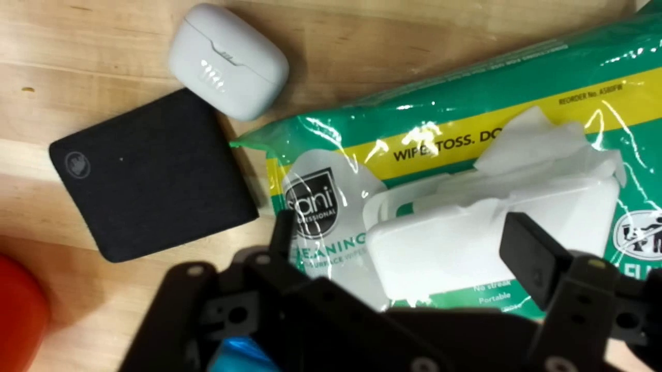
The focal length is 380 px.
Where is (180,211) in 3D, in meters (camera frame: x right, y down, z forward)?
(-0.099, 0.016, 0.246)

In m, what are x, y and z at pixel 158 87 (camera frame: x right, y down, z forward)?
(-0.110, -0.062, 0.239)

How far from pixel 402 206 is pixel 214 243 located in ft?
0.491

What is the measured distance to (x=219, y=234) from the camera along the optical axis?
269 mm

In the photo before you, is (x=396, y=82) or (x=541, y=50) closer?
(x=541, y=50)

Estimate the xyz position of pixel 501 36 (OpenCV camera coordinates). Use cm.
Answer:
(9.4, -8.3, 21.0)

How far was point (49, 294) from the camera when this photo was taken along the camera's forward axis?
0.305 metres

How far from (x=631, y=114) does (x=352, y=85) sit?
0.136 m

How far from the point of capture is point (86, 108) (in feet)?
0.815

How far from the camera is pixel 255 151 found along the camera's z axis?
24.4 centimetres

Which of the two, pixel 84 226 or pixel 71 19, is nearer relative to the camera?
pixel 71 19

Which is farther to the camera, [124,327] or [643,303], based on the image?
[124,327]

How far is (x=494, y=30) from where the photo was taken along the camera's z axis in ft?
0.686

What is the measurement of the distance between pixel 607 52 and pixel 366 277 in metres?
0.152

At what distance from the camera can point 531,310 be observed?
19.1 cm

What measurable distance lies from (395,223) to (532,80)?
0.089 meters

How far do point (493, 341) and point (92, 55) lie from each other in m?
0.266

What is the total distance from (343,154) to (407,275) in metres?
0.068

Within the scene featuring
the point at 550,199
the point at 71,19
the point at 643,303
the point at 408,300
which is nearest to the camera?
the point at 643,303

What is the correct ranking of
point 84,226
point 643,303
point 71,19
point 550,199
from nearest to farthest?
point 643,303
point 550,199
point 71,19
point 84,226

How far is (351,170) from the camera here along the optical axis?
0.603 feet

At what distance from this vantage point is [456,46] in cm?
21.4

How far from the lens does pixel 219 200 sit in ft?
0.791
